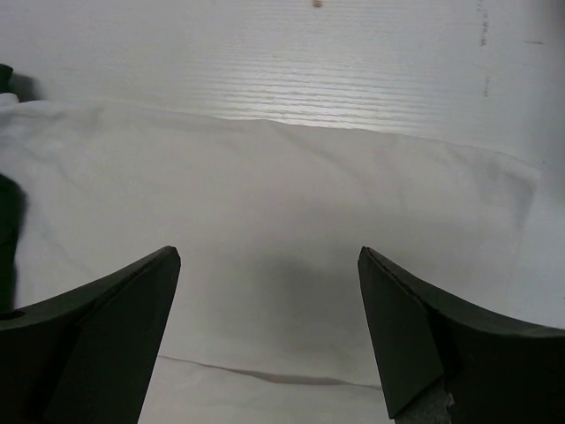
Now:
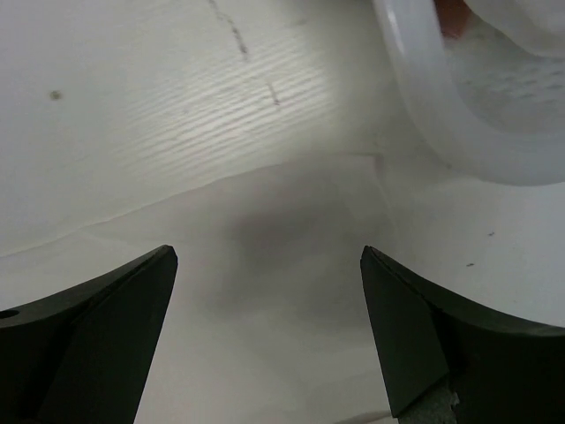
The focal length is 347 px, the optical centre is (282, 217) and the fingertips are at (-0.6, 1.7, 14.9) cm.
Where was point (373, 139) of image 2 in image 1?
[544, 157]
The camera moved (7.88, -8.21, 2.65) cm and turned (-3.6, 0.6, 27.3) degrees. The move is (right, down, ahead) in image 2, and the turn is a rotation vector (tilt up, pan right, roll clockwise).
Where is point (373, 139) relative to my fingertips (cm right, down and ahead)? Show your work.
In image 1: (544, 157)
Lens distortion: small
Corrected for the turn = (544, 157) rotated by (3.6, -0.6, -27.3) degrees = (482, 20)
Shift in y = 20 - 139 = -119 px
Pixels from centre = 20 - 217 = -197 px
Depth = (focal length * move down - pixels from centre * move ahead) / shift = (347 * (-8.21) - (-197) * 2.65) / (-119) = (-2848.87 - (-522.05)) / (-119) = -2326.82 / (-119) = 19.6 cm
Right of the camera = (x - centre x) * depth / focal length = (373 - 282) * 19.6 / 347 = 5.1 cm
Down from the camera = (y - centre y) * depth / focal length = (139 - 217) * 19.6 / 347 = -4.4 cm
Offset = (right, down, depth) - fingertips = (5.1, -4.4, 19.6) - (-0.6, 1.7, 14.9) = (5.7, -6.1, 4.7) cm
Is that point where the fingertips would close? no
